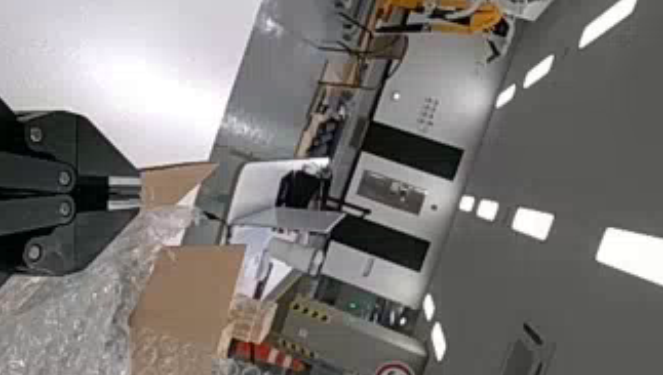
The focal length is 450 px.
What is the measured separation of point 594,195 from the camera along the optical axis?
3952 mm

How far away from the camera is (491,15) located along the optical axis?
5.84 m

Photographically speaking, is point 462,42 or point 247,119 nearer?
point 247,119

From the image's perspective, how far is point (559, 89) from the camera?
6122 millimetres

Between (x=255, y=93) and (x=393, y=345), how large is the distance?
6.26m

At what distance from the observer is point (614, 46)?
15.563 feet

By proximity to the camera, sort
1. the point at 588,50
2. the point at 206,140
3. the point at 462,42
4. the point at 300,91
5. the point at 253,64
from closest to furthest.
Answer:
the point at 206,140
the point at 253,64
the point at 300,91
the point at 588,50
the point at 462,42

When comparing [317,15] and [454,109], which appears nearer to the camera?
[317,15]

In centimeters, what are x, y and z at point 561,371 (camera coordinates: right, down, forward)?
(174.5, 140.8, 338.4)

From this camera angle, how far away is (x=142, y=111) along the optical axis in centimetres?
41.5

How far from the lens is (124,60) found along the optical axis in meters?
0.37

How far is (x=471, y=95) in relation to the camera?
33.726ft

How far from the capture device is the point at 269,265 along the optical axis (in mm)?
1643

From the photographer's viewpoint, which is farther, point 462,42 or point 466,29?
point 462,42

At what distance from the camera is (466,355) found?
5787 mm

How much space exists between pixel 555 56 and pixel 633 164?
393.0cm

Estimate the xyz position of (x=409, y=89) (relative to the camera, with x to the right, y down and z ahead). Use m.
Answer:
(1.826, -2.319, 10.540)

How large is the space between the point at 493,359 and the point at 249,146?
357.6 centimetres

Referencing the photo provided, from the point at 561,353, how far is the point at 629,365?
85.2 centimetres

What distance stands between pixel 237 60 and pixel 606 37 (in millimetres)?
5710

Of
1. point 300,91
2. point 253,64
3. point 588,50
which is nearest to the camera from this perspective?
point 253,64

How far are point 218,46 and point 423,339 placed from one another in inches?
369.08

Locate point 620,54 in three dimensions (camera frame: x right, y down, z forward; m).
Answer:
(2.891, -1.336, 4.506)
